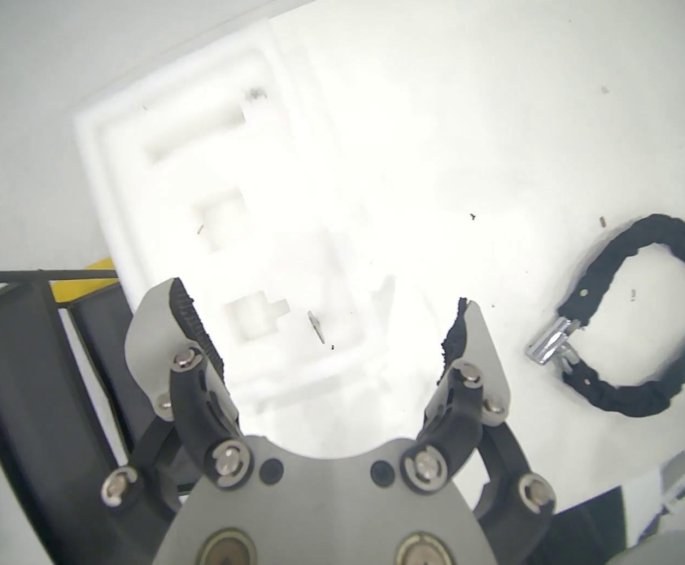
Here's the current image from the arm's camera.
larger camera distance the spot at pixel x=449, y=247 or the spot at pixel x=48, y=294:
the spot at pixel x=48, y=294
camera range to the small silver key at pixel x=316, y=327:
8.4 inches
the white foam tray at pixel x=173, y=127 camera depth:
8.3 inches
the spot at pixel x=575, y=264 camera range:
10.1 inches
the spot at pixel x=77, y=98-the spot at pixel x=229, y=257 closer to camera:
the spot at pixel x=229, y=257
distance camera to the spot at pixel x=325, y=36:
9.6 inches
estimated 3D distance, the spot at pixel x=77, y=98 to the spot at pixel x=48, y=294:
34.8 inches
